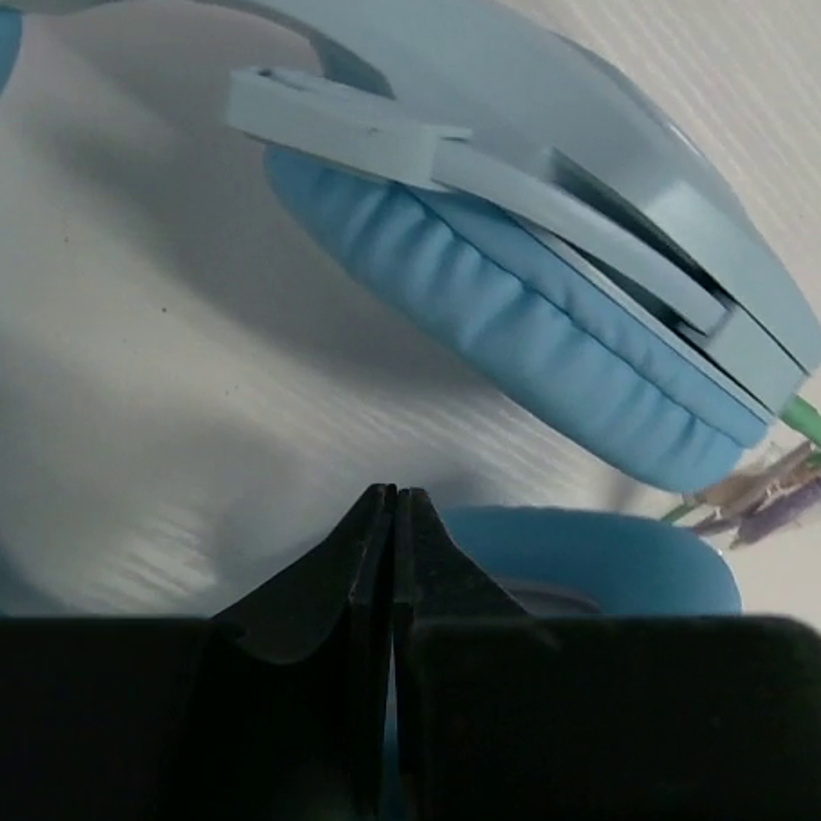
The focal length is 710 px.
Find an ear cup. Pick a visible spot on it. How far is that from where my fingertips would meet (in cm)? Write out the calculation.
Where the fingertips would meet: at (394, 498), depth ≈ 14.9 cm
Ear cup: at (446, 258), depth ≈ 9.7 cm
Ahead = object depth - fingertip depth = 9.7 - 14.9 = -5.2 cm
Right of the fingertips ≈ 0.9 cm
Down from the fingertips ≈ -3.9 cm
Distance = √(ahead² + right² + down²) = √((-5.2)² + 0.9² + (-3.9)²) = 6.6 cm
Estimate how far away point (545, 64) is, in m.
0.101
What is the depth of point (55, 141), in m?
0.152
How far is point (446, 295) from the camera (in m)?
0.099
